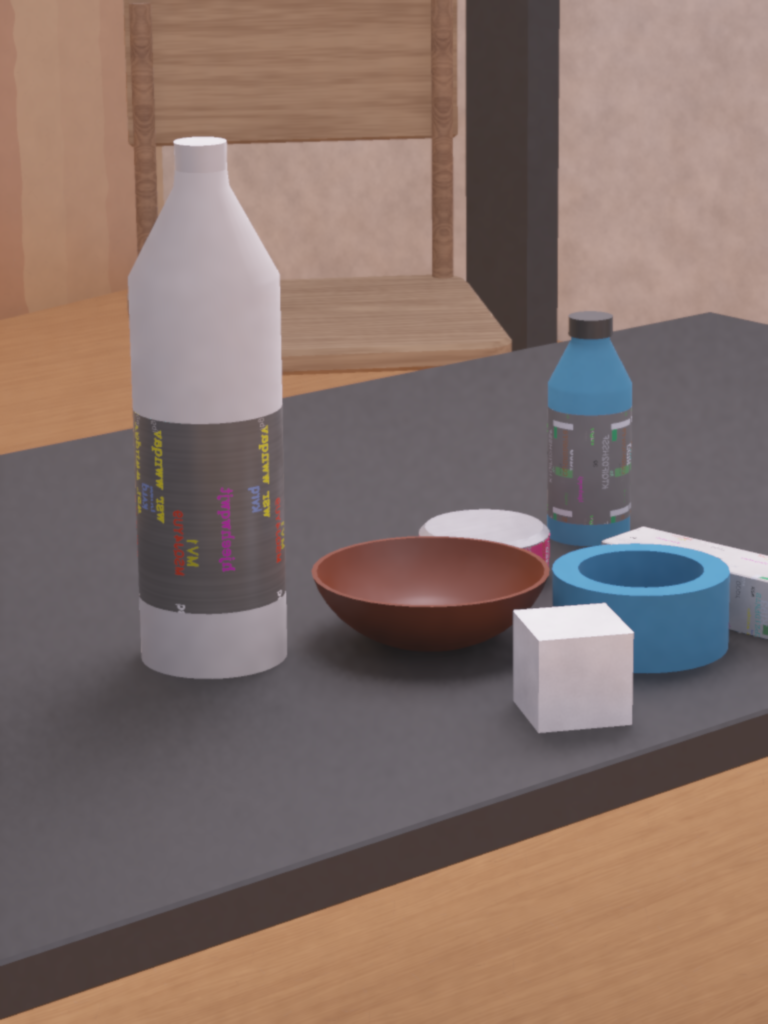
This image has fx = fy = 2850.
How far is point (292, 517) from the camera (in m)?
2.003
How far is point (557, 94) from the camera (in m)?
4.485
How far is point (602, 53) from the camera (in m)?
5.203
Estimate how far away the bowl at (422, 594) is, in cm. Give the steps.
True size ≈ 13.1 cm
Edges: (321, 594), (539, 594)
Size in pixels = 539 − 321 = 218 px
Depth = focal length × true size ÷ size in pixels = 2850 × 13.1 ÷ 218 = 171.3 cm
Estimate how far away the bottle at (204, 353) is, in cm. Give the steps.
True size ≈ 31.6 cm
Edges: (200, 137), (212, 678)
Size in pixels = √((212 − 200)² + (678 − 137)²) = 541 px
Depth = focal length × true size ÷ size in pixels = 2850 × 31.6 ÷ 541 = 166.5 cm
